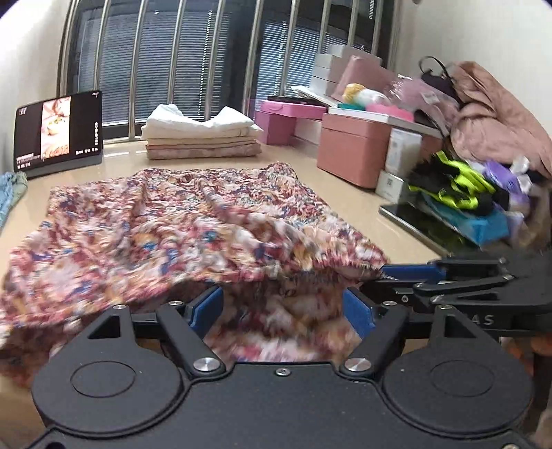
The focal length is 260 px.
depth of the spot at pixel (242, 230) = 7.8 in
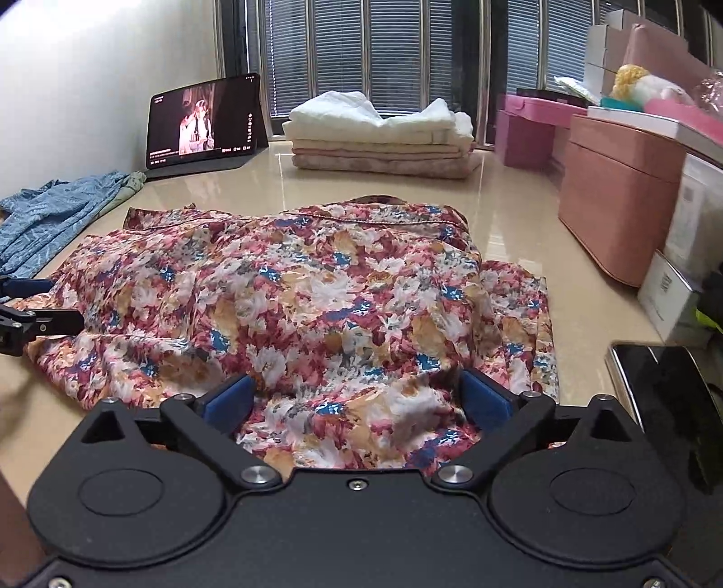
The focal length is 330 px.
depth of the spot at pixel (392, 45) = 23.7 in
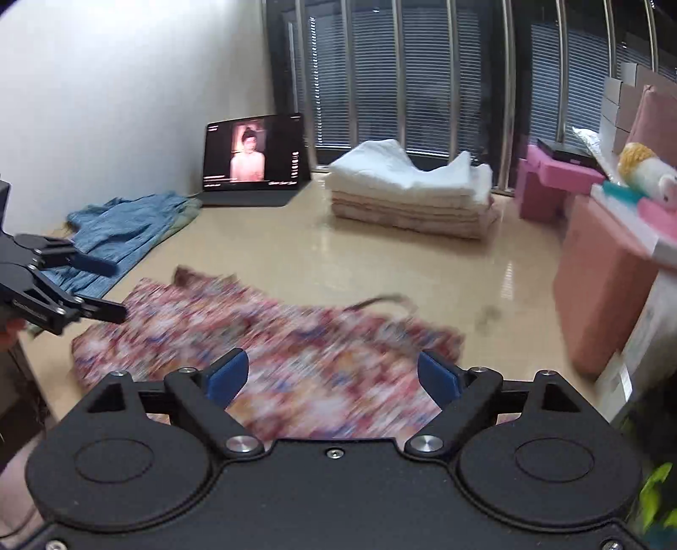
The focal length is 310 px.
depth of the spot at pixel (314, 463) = 2.0 in
